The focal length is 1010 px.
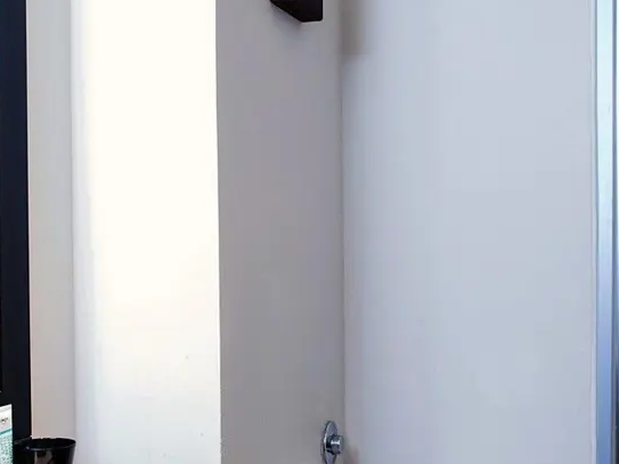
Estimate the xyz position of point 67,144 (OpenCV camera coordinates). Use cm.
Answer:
(-38, -14, 158)

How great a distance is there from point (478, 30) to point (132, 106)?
980 mm

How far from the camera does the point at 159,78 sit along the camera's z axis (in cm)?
156

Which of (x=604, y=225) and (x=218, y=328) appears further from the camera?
(x=604, y=225)

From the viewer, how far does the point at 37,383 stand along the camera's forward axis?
1.49m

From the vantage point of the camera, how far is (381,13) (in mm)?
2328

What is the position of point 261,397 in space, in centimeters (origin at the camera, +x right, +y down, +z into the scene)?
(-8, 29, 174)

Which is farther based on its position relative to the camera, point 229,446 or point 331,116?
point 331,116

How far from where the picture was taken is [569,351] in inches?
86.3

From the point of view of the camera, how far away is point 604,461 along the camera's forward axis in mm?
2158

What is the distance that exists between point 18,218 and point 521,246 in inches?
46.2

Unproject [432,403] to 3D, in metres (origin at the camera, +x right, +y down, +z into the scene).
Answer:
(0.27, 0.38, 2.28)

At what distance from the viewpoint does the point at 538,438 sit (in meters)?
2.21

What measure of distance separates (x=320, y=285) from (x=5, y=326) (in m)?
0.86

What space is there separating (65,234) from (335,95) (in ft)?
2.99

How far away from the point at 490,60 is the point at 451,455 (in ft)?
2.88

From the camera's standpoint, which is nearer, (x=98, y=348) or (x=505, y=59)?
(x=98, y=348)

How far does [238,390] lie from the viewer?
1624 millimetres

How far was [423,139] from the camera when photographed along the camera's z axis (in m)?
2.30

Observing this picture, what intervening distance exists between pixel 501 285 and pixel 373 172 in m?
0.38

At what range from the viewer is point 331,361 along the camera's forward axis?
2230mm
